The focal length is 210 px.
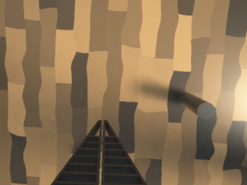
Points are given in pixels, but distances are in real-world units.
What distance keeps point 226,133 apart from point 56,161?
266mm

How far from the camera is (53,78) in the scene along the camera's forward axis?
0.975ft

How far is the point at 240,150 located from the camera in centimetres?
33.9

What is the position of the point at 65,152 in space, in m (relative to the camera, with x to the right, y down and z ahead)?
(-0.091, 0.094, 0.320)

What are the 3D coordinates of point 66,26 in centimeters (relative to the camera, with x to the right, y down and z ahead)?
(-8.2, -9.4, 28.5)

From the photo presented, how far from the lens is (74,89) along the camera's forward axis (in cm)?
30.3

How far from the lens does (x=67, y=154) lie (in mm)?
321

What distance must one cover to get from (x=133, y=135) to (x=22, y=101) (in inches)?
6.99

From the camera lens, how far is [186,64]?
0.31 m

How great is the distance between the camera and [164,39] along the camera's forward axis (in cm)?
29.9

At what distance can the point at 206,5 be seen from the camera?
0.964ft

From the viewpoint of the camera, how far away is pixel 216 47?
0.31 metres
